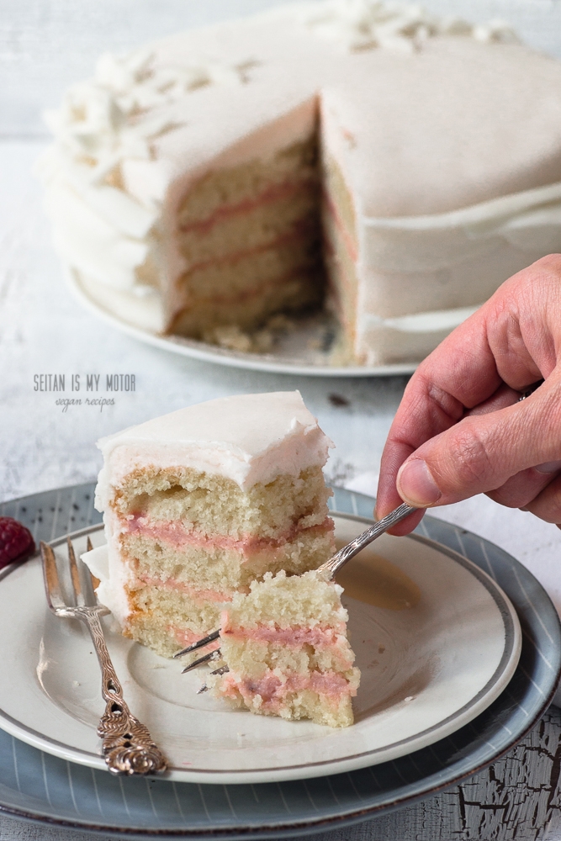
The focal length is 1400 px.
[request] 0.8 in wide hole, the bitten piece of cake @ (289,650) pass or not
Write 1 for yes and 0 for no.
[reply] 0
[request] 7 in wide hole, the slice of cake @ (209,512) pass or not
Write 1 for yes and 0 for no.
[reply] 1
[request] Camera distance of the silver fork @ (325,568)?
[reply] Approx. 19.2 in
